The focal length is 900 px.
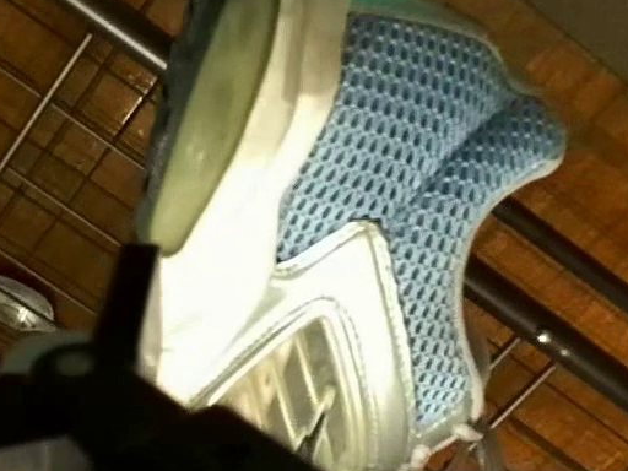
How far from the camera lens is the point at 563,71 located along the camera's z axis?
24.35 inches

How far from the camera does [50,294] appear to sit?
672 millimetres

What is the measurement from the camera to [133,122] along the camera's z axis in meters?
0.616

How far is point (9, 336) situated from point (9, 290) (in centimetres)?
4.5

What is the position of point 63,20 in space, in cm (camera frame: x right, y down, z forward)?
(-16.6, -14.2, 57.4)

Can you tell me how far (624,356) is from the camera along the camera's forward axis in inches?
27.61

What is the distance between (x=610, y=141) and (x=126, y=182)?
1.108ft

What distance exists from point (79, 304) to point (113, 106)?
0.163 m

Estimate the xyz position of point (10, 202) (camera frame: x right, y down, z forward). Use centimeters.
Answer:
(-22.3, -2.4, 64.2)

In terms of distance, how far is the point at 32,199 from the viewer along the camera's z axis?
640 mm

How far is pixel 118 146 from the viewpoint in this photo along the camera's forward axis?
24.54 inches

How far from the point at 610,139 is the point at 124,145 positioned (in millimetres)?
336

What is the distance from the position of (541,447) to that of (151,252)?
0.637 metres

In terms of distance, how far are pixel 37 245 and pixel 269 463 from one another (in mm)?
600

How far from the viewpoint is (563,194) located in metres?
0.654

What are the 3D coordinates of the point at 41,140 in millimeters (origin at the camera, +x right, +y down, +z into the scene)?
(-194, -68, 623)

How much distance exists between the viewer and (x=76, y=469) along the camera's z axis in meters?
0.114

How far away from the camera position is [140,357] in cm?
12.6
